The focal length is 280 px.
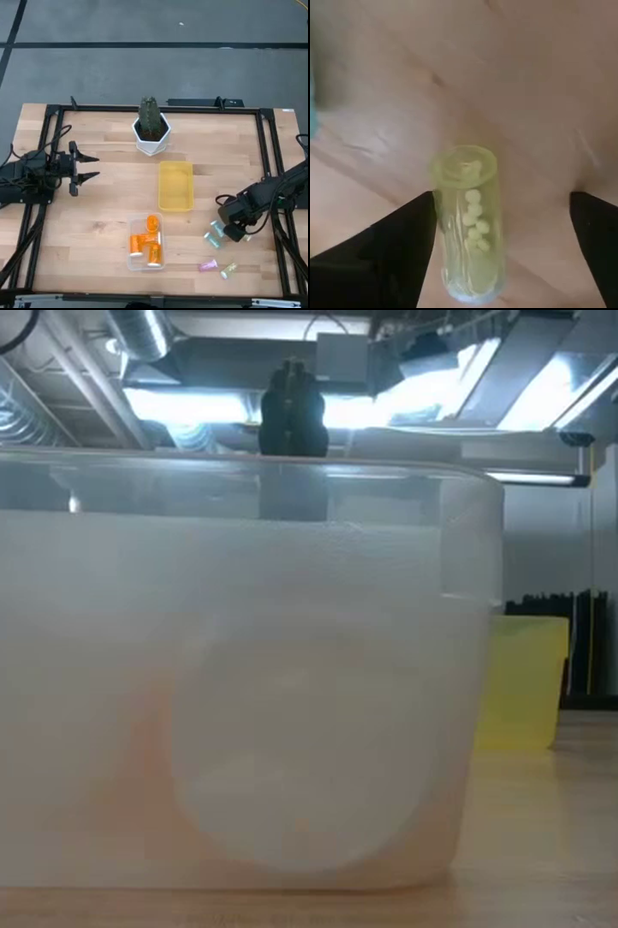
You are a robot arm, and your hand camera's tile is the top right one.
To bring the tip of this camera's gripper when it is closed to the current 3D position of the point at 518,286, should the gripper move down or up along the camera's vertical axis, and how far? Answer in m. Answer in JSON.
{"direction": "down", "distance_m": 0.056}

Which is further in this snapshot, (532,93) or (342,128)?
(342,128)

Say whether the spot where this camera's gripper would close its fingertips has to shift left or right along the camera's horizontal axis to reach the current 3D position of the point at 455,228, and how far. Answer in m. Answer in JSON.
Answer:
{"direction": "left", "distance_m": 0.021}

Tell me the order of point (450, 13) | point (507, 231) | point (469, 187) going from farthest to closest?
point (507, 231) > point (469, 187) > point (450, 13)

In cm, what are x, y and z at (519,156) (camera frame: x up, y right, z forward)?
(-0.1, 2.0, 9.8)

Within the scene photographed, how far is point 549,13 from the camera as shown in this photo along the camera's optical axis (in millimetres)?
69

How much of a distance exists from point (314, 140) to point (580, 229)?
106 mm

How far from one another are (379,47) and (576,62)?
0.058m

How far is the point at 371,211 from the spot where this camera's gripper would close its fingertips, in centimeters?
6.7

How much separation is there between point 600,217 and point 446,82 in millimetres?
62

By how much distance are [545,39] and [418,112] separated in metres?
0.047

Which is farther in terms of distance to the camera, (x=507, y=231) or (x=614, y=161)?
(x=507, y=231)

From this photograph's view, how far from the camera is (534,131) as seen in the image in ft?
0.297

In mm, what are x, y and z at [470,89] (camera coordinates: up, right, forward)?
(20, 2, 86)

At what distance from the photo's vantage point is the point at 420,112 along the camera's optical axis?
95mm

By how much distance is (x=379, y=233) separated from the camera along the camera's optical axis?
0.071 metres

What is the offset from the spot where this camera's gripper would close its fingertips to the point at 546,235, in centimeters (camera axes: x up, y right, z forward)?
(-1.8, 2.0, 1.3)

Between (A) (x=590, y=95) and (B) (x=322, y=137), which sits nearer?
(A) (x=590, y=95)

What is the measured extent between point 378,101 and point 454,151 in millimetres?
31

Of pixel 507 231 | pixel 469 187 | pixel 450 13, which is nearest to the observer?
pixel 450 13

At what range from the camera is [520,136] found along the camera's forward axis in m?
0.093

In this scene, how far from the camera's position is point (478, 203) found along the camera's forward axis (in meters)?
0.102

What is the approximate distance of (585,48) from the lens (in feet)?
0.237

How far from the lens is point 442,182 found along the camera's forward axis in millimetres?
103

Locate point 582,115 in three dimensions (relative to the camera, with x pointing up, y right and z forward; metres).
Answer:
(0.012, 0.037, 0.084)

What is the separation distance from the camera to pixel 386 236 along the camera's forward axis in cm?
6.9
